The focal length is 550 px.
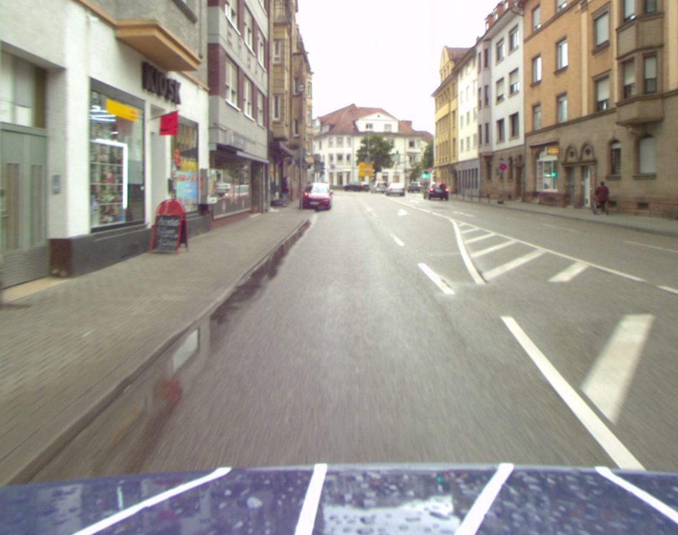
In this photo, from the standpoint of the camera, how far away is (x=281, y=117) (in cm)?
3067

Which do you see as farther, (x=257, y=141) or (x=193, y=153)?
(x=257, y=141)

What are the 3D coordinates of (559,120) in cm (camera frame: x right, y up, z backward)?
(1327, 892, -3260)

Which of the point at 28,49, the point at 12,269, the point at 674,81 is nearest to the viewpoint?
the point at 28,49

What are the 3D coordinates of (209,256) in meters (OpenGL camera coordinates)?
(-2.82, 0.26, -11.87)

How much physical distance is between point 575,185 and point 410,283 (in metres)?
25.4

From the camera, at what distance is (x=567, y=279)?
9.45 m

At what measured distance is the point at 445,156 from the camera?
69519mm

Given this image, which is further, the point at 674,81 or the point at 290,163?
the point at 290,163

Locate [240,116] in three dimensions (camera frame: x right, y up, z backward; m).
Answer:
(-3.60, 5.52, -19.33)

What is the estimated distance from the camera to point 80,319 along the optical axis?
6.62m

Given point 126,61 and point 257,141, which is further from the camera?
point 257,141

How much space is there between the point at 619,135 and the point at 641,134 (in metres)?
2.57

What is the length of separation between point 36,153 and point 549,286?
7781mm

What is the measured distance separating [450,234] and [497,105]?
3133cm

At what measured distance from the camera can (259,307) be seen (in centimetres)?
769

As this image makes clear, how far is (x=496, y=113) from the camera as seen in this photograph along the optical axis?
149ft

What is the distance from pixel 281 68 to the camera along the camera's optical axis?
30.1 meters

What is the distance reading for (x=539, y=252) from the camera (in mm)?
13021

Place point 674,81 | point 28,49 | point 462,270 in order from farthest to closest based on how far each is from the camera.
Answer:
point 674,81 → point 462,270 → point 28,49

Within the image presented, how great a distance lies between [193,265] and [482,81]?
139 feet

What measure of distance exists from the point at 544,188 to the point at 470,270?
2932cm

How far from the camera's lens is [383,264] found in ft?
37.9
